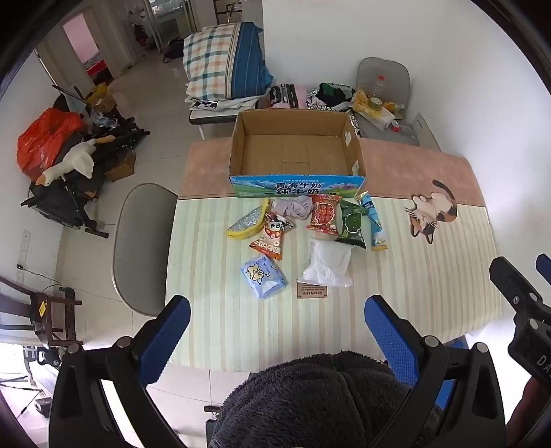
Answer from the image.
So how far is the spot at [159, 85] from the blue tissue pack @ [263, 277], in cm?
298.8 centimeters.
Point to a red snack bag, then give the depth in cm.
[324, 215], 51.8 centimeters
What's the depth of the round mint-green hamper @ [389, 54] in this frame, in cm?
I can't tell, because I don't see any round mint-green hamper.
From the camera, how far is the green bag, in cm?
49.4 centimeters.
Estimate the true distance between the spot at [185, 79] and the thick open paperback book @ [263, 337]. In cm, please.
The camera can't see the thick open paperback book from here.
